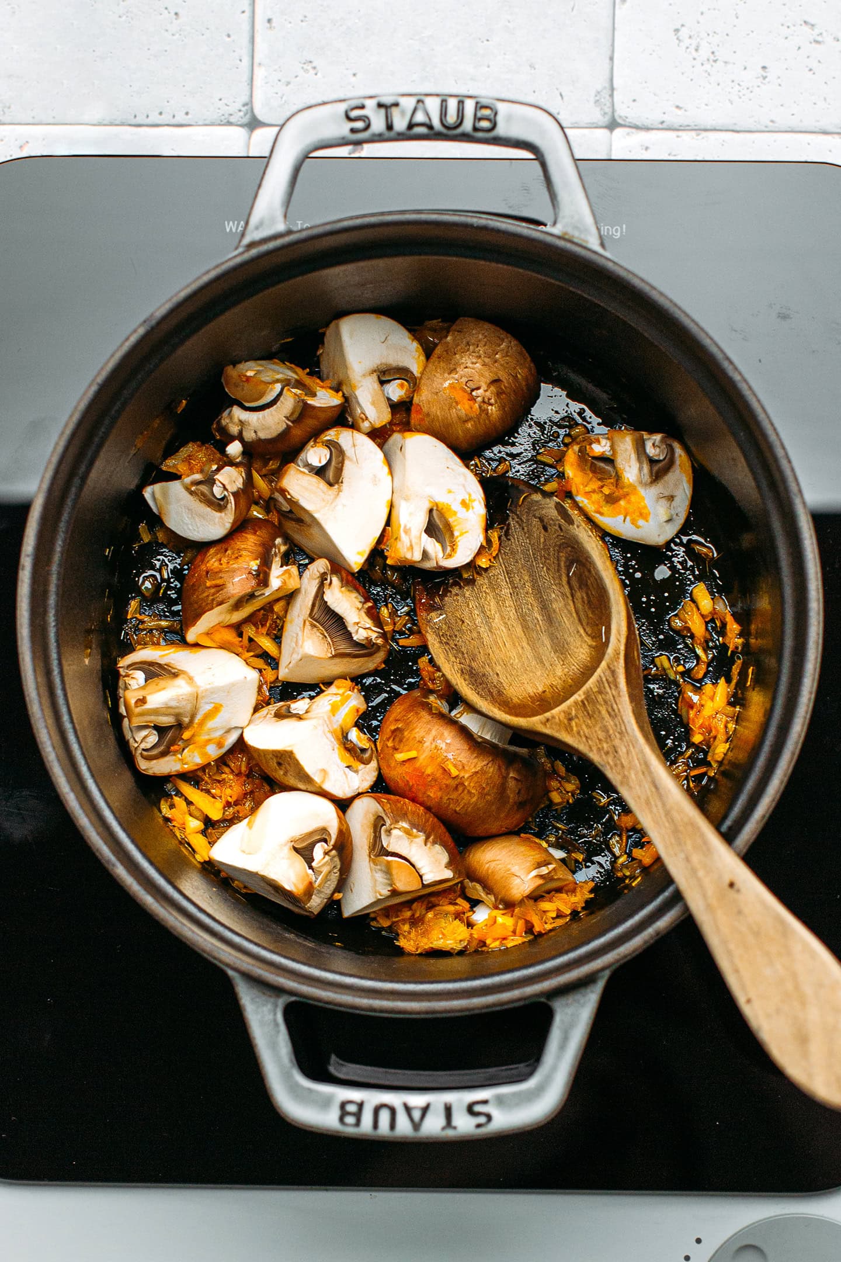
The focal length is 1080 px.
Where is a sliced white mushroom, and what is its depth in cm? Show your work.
Location: (336, 498)
Edge pixels: (332, 559), (340, 428)
Span in pixels = √((340 − 332)² + (559 − 428)²) = 131 px
Real span ≈ 4.3 cm
Distance = focal length × real span ÷ span in pixels = 1080 × 4.3 ÷ 131 = 35.5 cm
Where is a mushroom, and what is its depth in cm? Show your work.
Location: (457, 769)
Edge pixels: (382, 722), (531, 814)
Span in pixels = √((531 − 382)² + (814 − 722)²) = 175 px
Real span ≈ 5.6 cm
Distance = focal length × real span ÷ span in pixels = 1080 × 5.6 ÷ 175 = 34.6 cm
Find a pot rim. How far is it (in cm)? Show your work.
Location: (194, 318)
Edge pixels: (43, 753), (774, 432)
Span in pixels = √((774 − 43)² + (753 − 432)²) = 798 px
Real span ≈ 22.8 cm
Distance = focal length × real span ÷ span in pixels = 1080 × 22.8 ÷ 798 = 30.9 cm
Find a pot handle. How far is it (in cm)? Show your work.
Location: (419, 1105)
Edge pixels: (264, 1074), (570, 1082)
Span in pixels = √((570 − 264)² + (1082 − 1074)²) = 306 px
Real span ≈ 8.3 cm
Distance = focal length × real span ÷ span in pixels = 1080 × 8.3 ÷ 306 = 29.3 cm
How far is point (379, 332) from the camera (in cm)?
35.5
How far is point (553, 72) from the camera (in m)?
0.396
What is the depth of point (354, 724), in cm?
35.6
